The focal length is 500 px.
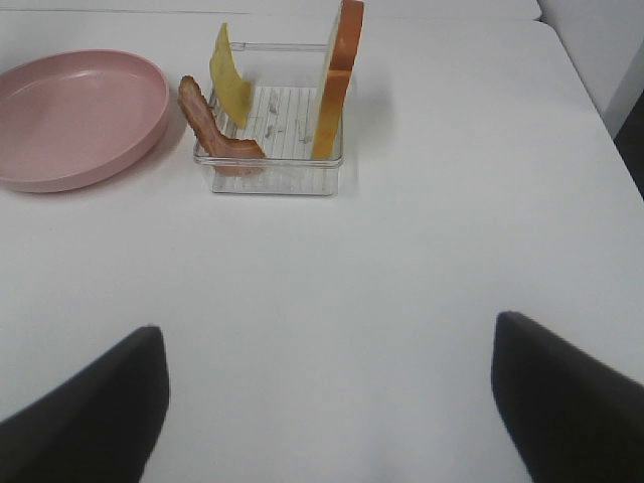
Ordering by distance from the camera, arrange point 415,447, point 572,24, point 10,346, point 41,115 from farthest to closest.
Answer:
point 572,24, point 41,115, point 10,346, point 415,447

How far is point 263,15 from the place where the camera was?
26.92 inches

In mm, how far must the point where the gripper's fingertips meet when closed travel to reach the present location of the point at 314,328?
270

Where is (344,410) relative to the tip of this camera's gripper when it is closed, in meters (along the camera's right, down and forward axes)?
(0.015, 0.097, 0.226)

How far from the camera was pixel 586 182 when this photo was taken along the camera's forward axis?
485 mm

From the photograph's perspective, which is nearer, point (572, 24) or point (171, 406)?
point (171, 406)

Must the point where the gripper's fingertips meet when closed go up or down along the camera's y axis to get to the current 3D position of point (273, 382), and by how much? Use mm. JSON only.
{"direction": "down", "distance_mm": 82}

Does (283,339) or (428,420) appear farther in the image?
(283,339)

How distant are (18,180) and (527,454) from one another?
47.3 centimetres

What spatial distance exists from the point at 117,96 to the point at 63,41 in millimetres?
153

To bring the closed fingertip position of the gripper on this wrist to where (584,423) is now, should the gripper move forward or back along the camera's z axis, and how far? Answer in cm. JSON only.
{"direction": "back", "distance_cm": 3.6}

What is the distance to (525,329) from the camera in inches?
4.18

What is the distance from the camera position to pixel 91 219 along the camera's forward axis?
0.457 m

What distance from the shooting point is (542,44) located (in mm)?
636

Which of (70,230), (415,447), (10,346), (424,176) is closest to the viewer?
(415,447)

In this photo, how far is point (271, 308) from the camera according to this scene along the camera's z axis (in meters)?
0.398

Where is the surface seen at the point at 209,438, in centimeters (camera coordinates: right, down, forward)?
(-7.5, 14.2, 33.6)

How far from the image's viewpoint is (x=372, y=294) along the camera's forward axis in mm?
406

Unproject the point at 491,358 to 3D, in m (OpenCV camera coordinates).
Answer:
(0.124, 0.099, 0.370)

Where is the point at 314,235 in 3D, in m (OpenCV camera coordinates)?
(-0.007, 0.011, 0.445)

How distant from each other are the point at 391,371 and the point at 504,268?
13.6 centimetres

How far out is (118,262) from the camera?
1.402 feet

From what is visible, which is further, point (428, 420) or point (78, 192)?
point (78, 192)

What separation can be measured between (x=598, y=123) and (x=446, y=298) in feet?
0.954

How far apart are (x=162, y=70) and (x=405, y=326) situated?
42.4 cm

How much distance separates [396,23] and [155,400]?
650mm

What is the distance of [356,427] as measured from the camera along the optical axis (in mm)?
339
